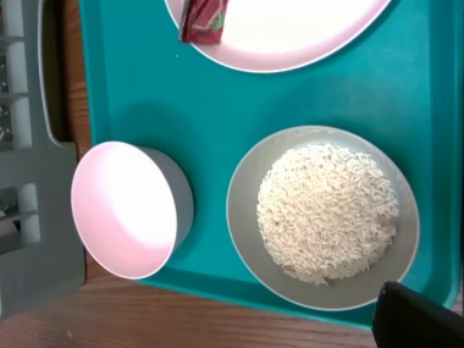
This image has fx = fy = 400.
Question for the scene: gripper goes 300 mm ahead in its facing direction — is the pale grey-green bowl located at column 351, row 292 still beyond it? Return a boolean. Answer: False
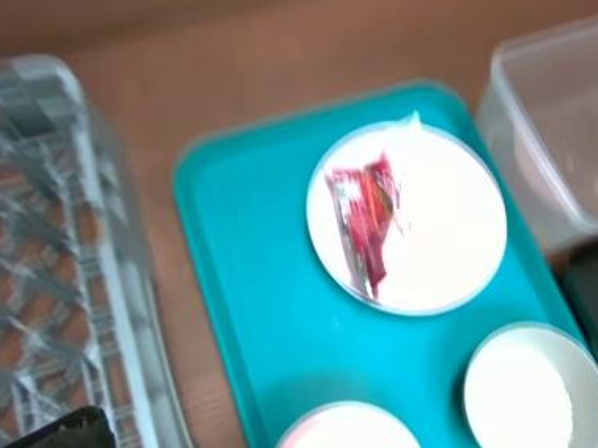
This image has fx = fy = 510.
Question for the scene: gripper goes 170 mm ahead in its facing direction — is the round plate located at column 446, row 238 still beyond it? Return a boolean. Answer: True
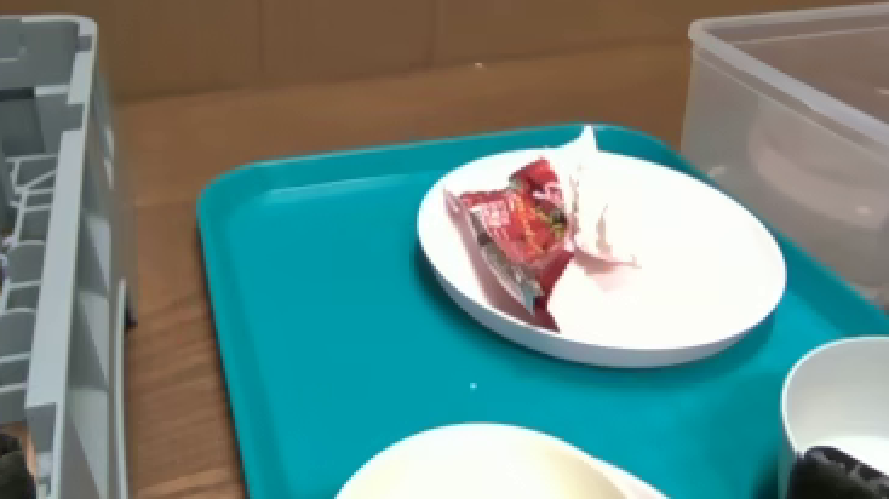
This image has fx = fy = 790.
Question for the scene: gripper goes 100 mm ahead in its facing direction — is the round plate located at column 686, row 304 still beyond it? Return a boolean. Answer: True
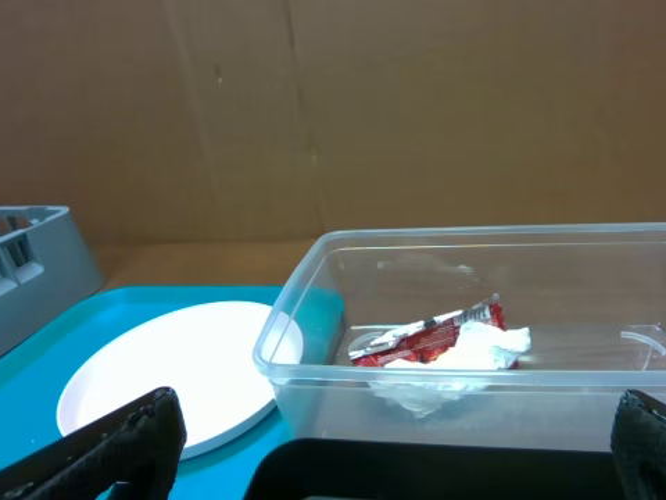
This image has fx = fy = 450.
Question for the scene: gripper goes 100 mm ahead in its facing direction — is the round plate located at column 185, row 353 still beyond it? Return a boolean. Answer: True
